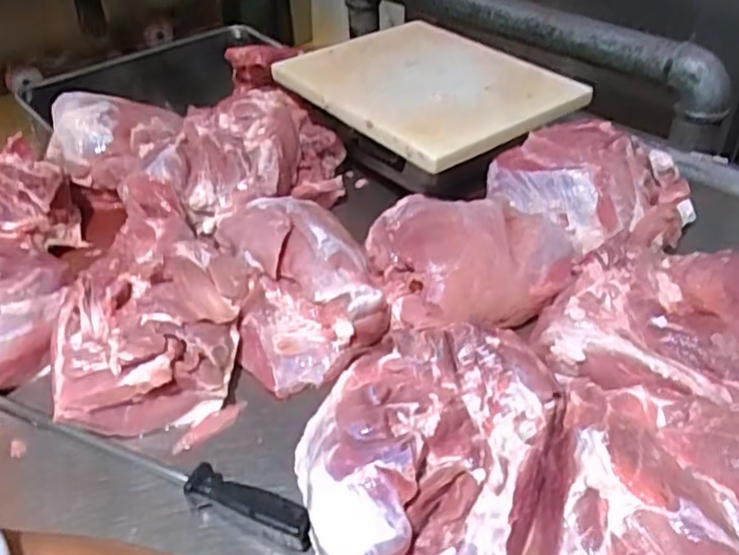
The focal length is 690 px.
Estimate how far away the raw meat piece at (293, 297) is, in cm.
78.9
